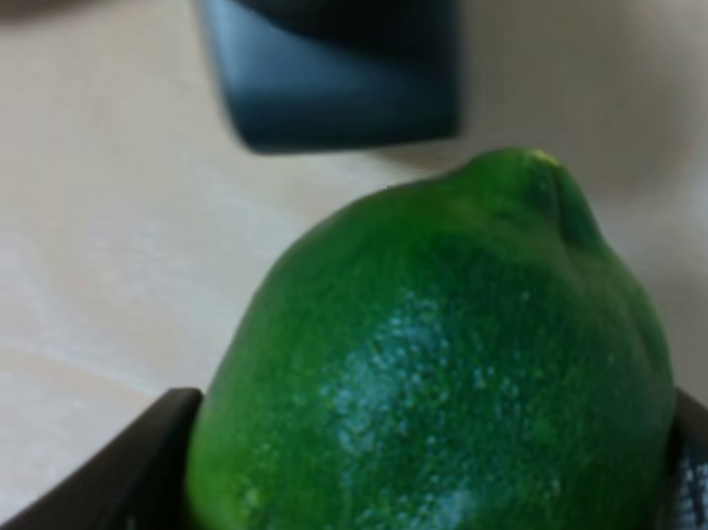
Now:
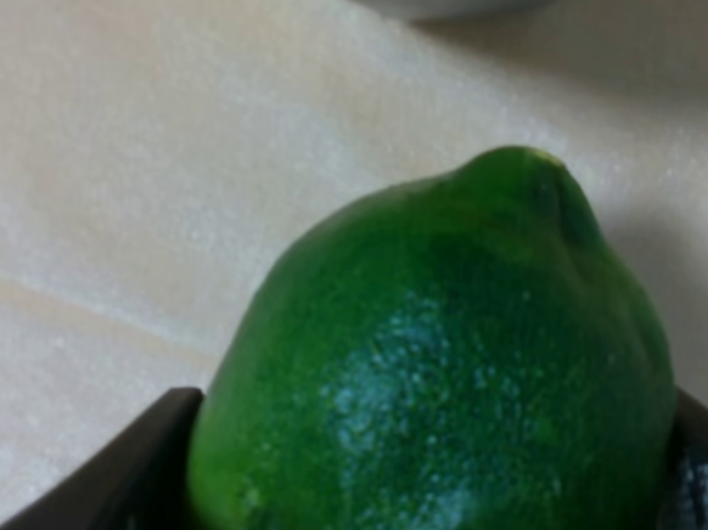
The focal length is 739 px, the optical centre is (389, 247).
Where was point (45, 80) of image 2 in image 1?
[75, 191]
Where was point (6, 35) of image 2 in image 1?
[44, 156]
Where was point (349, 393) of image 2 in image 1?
moved
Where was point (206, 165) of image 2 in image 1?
[204, 256]
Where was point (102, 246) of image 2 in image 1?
[118, 322]
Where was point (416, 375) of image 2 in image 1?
moved
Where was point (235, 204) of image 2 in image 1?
[227, 286]
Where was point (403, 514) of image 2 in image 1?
moved
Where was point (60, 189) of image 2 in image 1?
[84, 276]
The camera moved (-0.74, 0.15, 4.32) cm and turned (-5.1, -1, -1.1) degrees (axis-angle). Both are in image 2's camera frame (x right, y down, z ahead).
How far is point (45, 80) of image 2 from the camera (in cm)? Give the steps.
Match in image 1: (75, 191)
Lens distortion: small
Without the rotation = (75, 191) rotated by (5.1, 1, 1.1) degrees = (88, 119)
Disparity in x = 88 - 45 = 43 px
Pixels from centre = 88 - 389 = -301 px
Depth = (focal length × move right - pixels from centre × move ahead) / disparity = (739 × (-0.74) - (-301) × 4.32) / 43 = (-546.86 - (-1300.32)) / 43 = 753.46 / 43 = 17.5 cm
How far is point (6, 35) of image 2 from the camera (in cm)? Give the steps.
Match in image 1: (44, 156)
Lens distortion: small
Without the rotation = (44, 156) rotated by (5.1, 1, 1.1) degrees = (57, 83)
Disparity in x = 57 - 6 = 51 px
Pixels from centre = 57 - 389 = -332 px
Depth = (focal length × move right - pixels from centre × move ahead) / disparity = (739 × (-0.74) - (-332) × 4.32) / 51 = (-546.86 - (-1434.24)) / 51 = 887.38 / 51 = 17.4 cm
